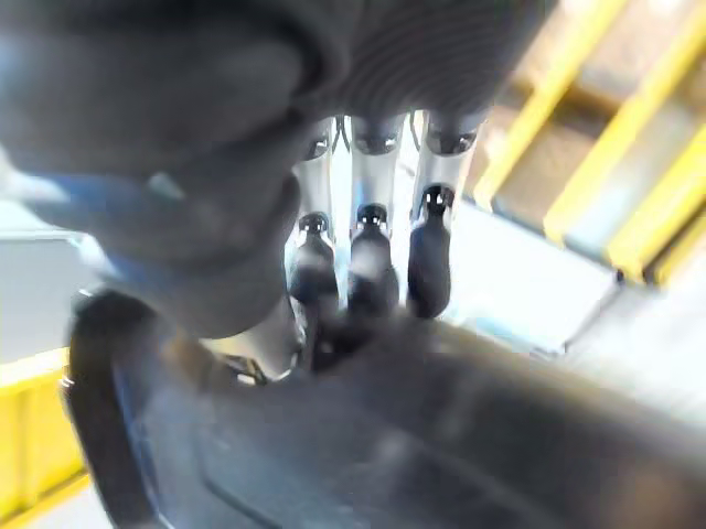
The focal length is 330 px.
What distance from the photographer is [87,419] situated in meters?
0.166

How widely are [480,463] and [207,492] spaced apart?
0.110 meters

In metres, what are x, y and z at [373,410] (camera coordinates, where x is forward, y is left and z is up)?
(0.108, -0.009, -0.043)

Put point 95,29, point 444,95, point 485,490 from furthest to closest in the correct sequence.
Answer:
point 485,490 → point 444,95 → point 95,29

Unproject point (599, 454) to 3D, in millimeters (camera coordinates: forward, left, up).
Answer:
(87, -67, -46)

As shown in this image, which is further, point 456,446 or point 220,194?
point 456,446

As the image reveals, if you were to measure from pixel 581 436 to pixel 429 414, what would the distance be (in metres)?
0.041

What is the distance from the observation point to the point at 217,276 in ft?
0.214

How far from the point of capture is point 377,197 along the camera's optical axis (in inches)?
4.37

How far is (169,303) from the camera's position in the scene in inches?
2.81

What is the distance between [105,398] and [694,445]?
0.751 ft

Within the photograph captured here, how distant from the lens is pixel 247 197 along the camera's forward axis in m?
0.057

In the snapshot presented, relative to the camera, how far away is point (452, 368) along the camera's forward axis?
10.9 centimetres

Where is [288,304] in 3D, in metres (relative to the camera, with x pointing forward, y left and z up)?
(0.087, 0.015, -0.007)

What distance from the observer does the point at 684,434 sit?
85mm

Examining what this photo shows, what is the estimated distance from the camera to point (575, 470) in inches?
3.48

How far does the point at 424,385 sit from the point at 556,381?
39 millimetres

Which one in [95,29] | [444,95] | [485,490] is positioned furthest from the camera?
[485,490]

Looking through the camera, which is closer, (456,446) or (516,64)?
(516,64)

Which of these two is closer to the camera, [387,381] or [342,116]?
[342,116]

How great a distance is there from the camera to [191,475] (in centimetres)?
14.4

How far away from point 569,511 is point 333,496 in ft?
0.223

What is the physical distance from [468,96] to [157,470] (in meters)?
0.194
